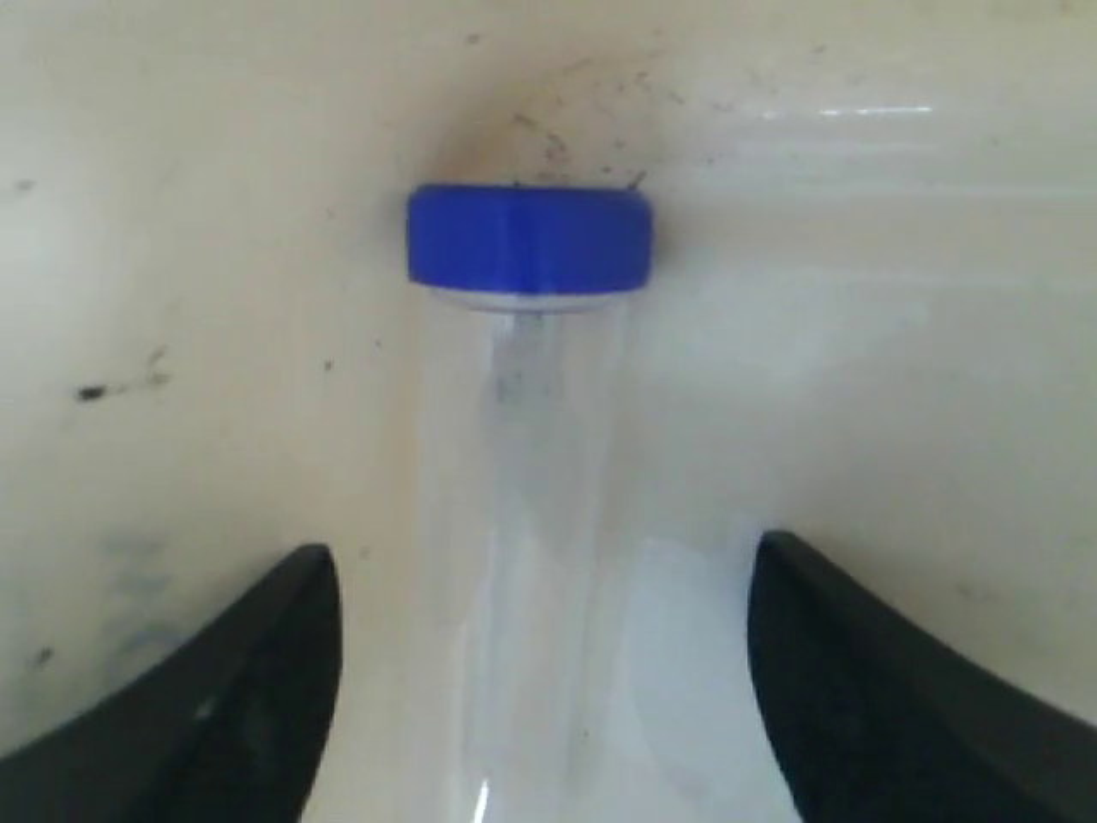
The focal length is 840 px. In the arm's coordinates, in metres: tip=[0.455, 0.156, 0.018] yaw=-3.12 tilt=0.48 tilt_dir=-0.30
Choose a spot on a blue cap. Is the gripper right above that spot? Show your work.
Blue cap: at (528, 237)
Where the gripper would land: (585, 558)
Offset right in the picture: about 0.004 m
Offset up in the picture: about 0.051 m
Picture right, in the arm's axes = (cos(yaw), sin(yaw)) = (cos(-3.12), sin(-3.12)) = (-1.000, -0.022)
Picture up, in the arm's axes = (-sin(yaw), cos(yaw)) = (0.022, -1.000)
Move = offset right * picture right + offset up * picture up = 0.004 * (-1.000, -0.022) + 0.051 * (0.022, -1.000) = (-0.003, -0.051) m
Target = tip + move = (0.455, 0.156) + (-0.003, -0.051) = (0.452, 0.105) m
Length of the move = sqrt((-0.003)^2 + (-0.051)^2) = 0.051 m
Lined up (within 0.02 m)? 0.051 >= 0.02, so no
